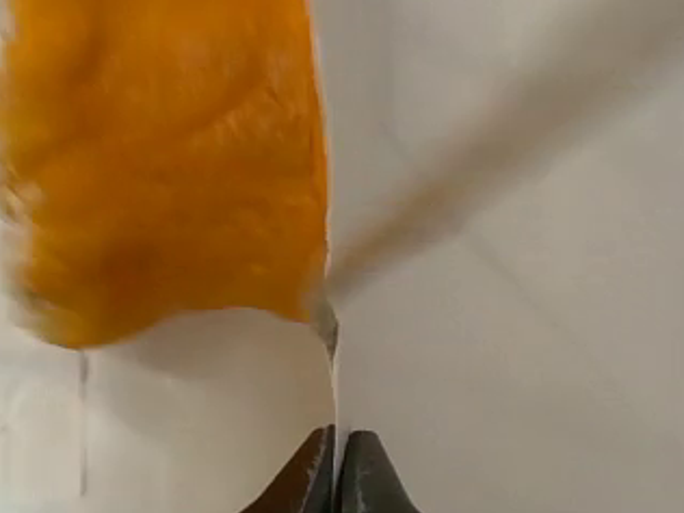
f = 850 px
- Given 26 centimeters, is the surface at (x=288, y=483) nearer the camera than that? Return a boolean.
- true
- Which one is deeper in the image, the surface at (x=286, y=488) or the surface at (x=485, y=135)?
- the surface at (x=485, y=135)
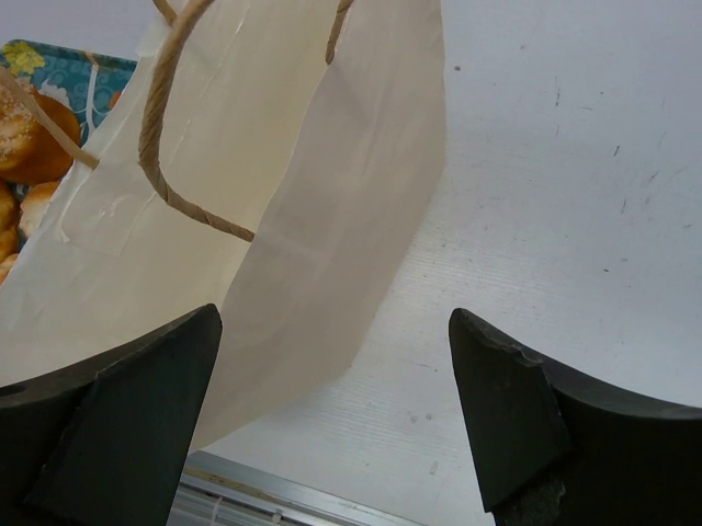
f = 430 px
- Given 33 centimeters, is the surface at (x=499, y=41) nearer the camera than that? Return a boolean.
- false
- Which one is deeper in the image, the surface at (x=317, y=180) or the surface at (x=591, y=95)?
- the surface at (x=591, y=95)
